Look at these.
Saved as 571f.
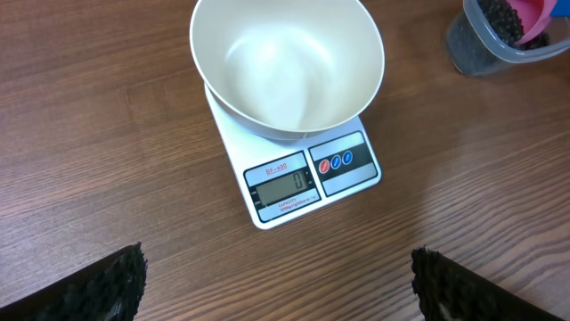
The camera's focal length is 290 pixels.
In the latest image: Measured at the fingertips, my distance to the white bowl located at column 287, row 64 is 25 cm.
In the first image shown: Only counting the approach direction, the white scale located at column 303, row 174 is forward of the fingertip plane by 19 cm.
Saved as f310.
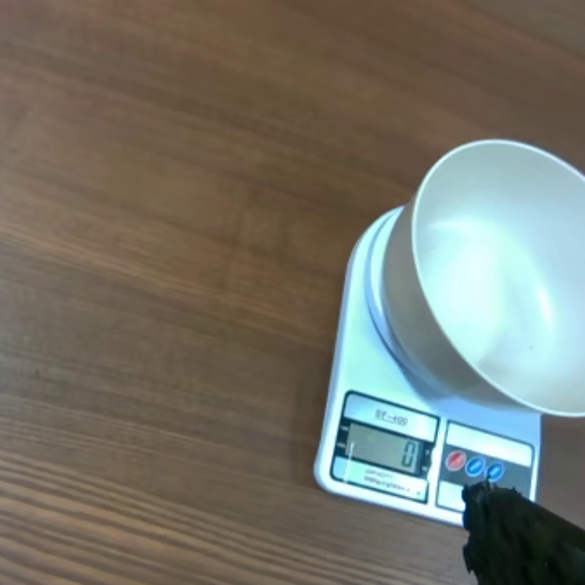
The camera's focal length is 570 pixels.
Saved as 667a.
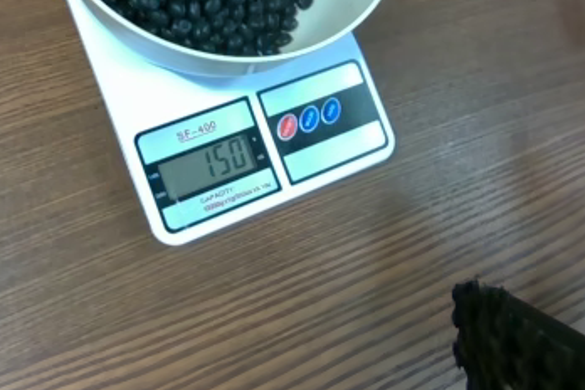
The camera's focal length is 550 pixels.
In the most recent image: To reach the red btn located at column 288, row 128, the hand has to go right.
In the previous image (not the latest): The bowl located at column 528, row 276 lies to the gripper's right.
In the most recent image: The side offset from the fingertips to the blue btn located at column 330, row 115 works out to 7 cm to the right.
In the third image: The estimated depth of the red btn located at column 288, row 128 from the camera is 31 cm.
